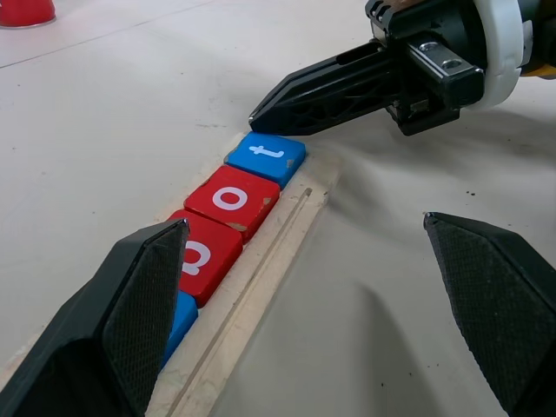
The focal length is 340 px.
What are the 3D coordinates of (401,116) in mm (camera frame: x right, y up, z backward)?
(60, 45, -164)

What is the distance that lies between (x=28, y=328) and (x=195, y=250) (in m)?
0.063

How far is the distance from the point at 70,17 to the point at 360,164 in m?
0.336

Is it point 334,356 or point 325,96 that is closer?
point 334,356

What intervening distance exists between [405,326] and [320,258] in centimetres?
4.1

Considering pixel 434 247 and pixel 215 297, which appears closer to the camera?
pixel 434 247

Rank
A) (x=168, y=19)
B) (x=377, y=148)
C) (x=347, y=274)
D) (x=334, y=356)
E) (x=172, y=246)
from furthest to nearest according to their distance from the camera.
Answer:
(x=168, y=19) → (x=377, y=148) → (x=347, y=274) → (x=334, y=356) → (x=172, y=246)

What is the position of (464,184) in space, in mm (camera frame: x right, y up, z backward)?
(100, 13, -180)

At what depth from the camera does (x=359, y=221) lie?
0.159 m

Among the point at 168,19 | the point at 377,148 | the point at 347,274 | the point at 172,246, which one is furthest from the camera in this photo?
the point at 168,19

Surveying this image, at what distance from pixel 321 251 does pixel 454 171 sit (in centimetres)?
9.7

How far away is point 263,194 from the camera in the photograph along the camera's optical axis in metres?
0.157

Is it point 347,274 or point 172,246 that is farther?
point 347,274

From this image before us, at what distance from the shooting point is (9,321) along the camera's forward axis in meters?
0.120

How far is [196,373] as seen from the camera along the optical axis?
0.349 feet

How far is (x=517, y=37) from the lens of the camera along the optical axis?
0.129 meters

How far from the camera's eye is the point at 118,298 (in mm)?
63

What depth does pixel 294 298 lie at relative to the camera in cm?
13.0

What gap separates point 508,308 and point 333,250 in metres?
0.082

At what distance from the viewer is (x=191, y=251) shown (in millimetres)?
132

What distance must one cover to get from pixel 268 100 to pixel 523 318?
150 millimetres

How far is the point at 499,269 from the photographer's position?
0.231 feet

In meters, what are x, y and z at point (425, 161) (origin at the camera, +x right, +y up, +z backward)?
(0.084, 0.027, -0.191)
